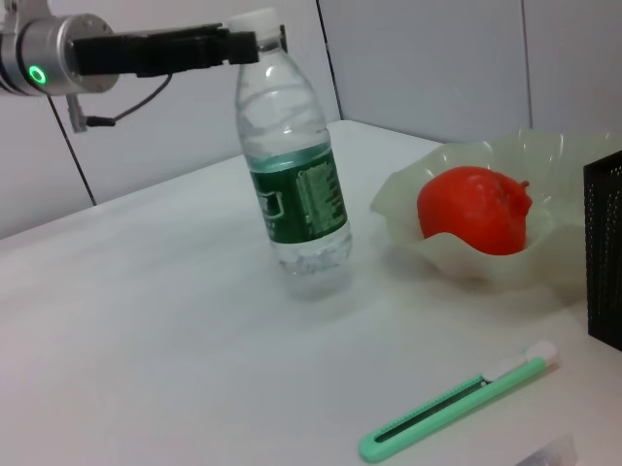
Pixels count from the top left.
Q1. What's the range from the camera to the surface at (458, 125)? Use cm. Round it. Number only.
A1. 70

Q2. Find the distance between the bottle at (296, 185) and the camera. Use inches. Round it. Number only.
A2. 16

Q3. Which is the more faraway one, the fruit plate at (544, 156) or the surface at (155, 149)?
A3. surface at (155, 149)

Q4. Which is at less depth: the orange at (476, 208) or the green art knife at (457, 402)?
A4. green art knife

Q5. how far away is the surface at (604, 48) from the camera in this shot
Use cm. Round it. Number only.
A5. 49

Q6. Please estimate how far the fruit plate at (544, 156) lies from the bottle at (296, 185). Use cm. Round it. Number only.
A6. 25

